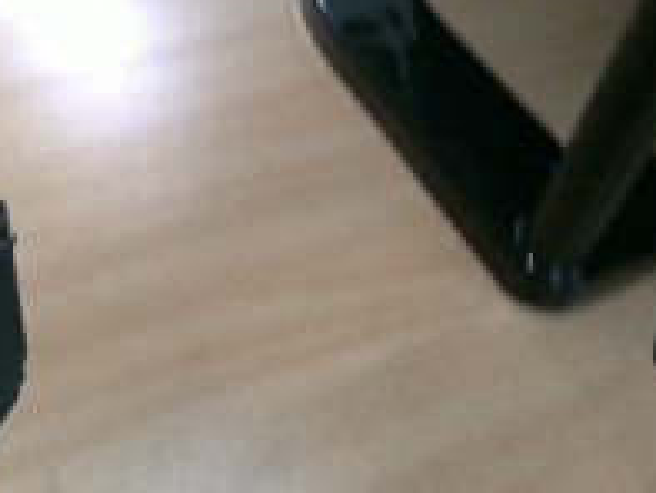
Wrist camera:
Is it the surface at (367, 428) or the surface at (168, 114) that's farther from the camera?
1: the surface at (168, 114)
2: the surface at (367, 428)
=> 1
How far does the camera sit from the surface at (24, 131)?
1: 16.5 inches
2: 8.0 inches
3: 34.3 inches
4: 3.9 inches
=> 2
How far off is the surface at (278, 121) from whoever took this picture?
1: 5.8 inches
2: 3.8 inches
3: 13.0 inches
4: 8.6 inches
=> 4
